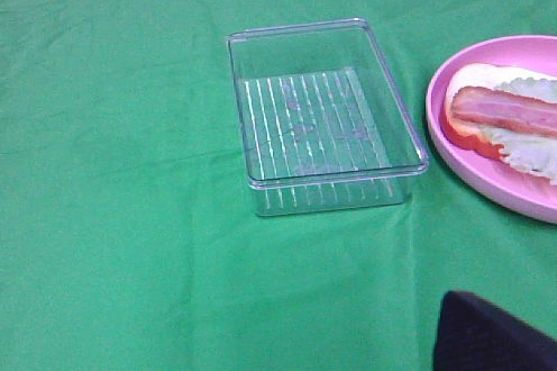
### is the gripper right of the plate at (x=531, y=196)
No.

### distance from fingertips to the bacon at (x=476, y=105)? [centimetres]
41.3 centimetres.

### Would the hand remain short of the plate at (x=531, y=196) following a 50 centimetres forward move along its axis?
No.

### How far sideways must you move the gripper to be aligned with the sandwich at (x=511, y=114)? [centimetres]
24.4 centimetres to the right.

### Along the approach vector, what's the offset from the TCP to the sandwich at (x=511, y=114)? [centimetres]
33.6 centimetres.

